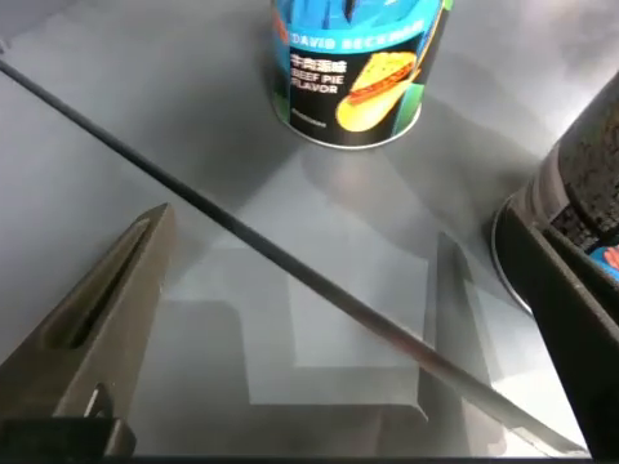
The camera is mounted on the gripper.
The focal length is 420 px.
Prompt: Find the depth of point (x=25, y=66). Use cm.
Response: That's 20.4 cm.

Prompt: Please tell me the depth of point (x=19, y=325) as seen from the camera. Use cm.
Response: I'd estimate 13.9 cm.

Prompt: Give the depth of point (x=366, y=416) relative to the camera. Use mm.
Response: I'd say 129 mm.

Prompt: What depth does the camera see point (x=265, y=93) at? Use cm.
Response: 20.2 cm.

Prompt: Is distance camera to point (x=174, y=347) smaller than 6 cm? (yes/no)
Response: No

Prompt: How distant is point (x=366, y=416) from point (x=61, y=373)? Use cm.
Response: Looks like 8.9 cm.

